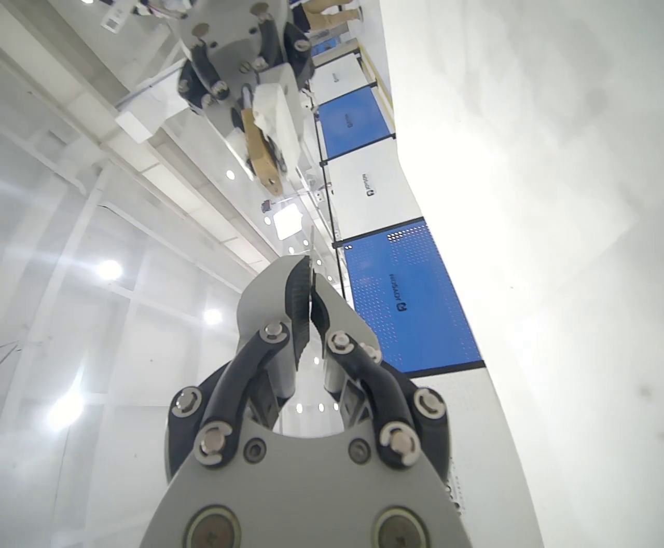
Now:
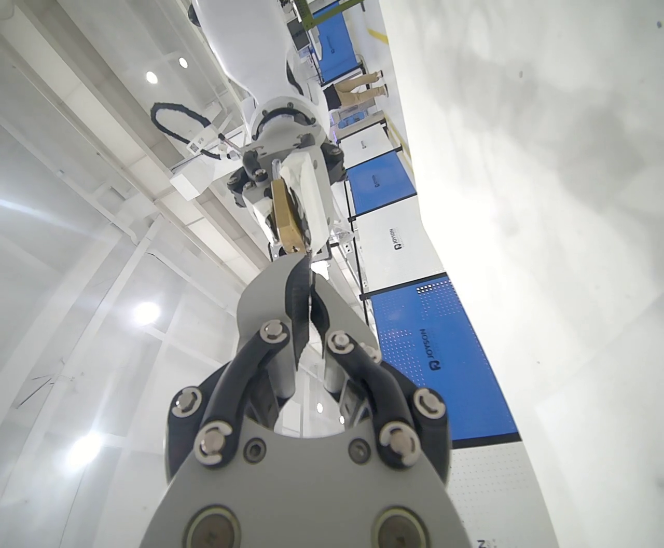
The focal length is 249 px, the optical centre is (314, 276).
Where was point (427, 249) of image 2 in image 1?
[400, 195]
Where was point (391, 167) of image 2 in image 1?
[365, 105]
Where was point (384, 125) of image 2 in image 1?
[358, 56]
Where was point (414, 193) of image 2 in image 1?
[388, 134]
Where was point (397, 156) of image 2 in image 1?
[371, 92]
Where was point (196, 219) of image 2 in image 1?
[151, 165]
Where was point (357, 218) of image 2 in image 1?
[328, 162]
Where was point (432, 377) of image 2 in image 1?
[400, 318]
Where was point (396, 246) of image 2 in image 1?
[369, 192]
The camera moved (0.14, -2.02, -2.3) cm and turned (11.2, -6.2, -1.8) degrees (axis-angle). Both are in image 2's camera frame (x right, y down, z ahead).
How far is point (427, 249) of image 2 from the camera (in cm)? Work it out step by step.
Same point in image 1: (400, 195)
Lens distortion: small
Corrected for the turn = (400, 195) rotated by (-11.2, 6.2, 1.8) degrees = (429, 247)
Parallax in x = 429 - 427 = 2 px, too small to triangulate
Depth by eye ≈ 271.2 cm
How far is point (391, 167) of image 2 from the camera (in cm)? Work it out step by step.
Same point in image 1: (365, 105)
Lens distortion: small
Corrected for the turn = (365, 105) rotated by (-11.2, 6.2, 1.8) degrees = (391, 167)
Parallax in x = 391 - 391 = 0 px, too small to triangulate
Depth by eye ≈ 389.9 cm
